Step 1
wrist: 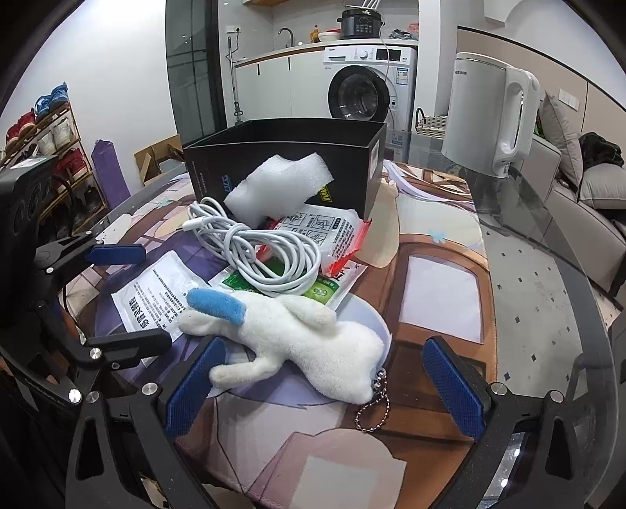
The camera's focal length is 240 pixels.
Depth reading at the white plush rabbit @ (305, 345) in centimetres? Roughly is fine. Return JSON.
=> {"answer_cm": 10}
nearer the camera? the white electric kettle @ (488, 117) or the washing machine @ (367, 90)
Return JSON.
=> {"answer": "white electric kettle"}
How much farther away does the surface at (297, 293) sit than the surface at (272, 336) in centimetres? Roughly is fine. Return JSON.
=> {"answer_cm": 2}
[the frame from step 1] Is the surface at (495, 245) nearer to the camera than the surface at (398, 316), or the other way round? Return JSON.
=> {"answer": "surface at (398, 316)"}
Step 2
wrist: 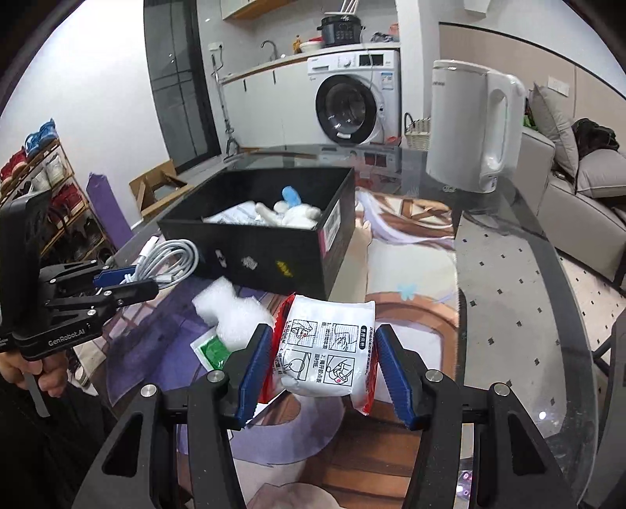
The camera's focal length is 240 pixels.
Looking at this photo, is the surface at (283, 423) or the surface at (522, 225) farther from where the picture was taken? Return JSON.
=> {"answer": "surface at (522, 225)"}
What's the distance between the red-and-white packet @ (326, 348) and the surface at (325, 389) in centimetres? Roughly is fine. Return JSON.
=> {"answer_cm": 2}
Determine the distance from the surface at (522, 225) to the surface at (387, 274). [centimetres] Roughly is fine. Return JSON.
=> {"answer_cm": 27}
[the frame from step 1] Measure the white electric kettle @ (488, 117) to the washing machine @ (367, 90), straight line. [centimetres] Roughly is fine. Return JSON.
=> {"answer_cm": 128}
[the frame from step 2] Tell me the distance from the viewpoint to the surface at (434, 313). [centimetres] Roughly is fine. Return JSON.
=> {"answer_cm": 18}
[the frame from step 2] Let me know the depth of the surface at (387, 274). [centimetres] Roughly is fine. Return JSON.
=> {"answer_cm": 22}
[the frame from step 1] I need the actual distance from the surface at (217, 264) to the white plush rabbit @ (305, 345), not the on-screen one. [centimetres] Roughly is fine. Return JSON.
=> {"answer_cm": 11}
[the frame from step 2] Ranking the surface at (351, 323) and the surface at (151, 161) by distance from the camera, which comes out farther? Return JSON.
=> {"answer": "surface at (151, 161)"}
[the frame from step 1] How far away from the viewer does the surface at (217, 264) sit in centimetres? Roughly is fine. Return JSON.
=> {"answer_cm": 17}
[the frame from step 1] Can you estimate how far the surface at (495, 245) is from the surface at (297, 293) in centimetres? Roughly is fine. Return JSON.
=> {"answer_cm": 110}
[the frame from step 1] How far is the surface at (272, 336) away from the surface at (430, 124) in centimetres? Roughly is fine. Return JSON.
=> {"answer_cm": 140}
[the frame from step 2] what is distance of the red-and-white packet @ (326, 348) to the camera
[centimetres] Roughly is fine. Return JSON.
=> {"answer_cm": 11}
